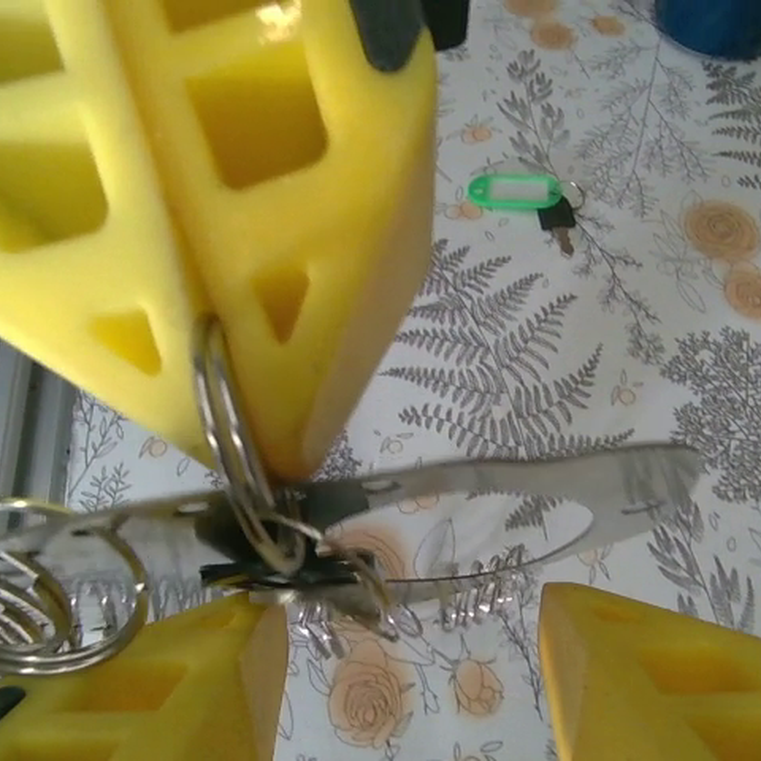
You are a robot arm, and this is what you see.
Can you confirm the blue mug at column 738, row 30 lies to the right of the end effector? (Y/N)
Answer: Y
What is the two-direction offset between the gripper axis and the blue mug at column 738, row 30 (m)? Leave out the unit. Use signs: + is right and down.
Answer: 0.198, -0.106
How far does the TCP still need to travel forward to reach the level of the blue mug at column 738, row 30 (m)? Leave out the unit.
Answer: 0.344
